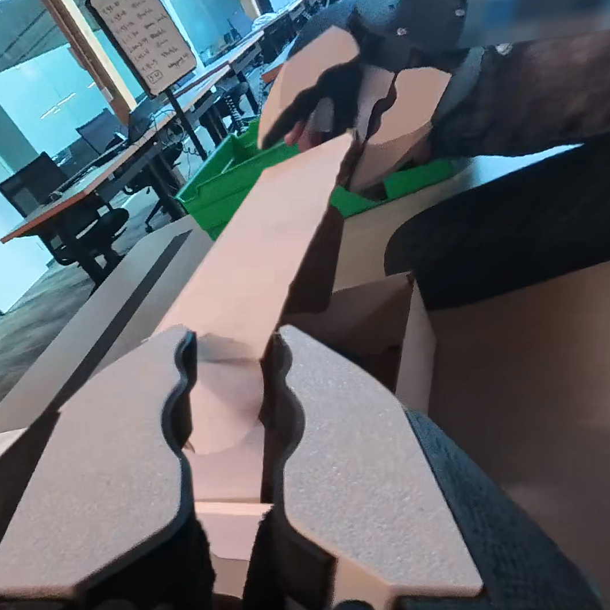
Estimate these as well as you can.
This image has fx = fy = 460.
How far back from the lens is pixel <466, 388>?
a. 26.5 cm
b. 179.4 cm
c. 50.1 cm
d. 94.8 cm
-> a
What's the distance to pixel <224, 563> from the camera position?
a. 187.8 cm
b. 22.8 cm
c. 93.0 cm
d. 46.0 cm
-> b
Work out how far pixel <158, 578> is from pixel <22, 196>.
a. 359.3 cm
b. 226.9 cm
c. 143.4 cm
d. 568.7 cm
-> a
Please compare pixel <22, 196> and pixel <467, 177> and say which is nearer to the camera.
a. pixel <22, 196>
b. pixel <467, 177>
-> b
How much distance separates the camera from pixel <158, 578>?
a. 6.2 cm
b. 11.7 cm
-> a
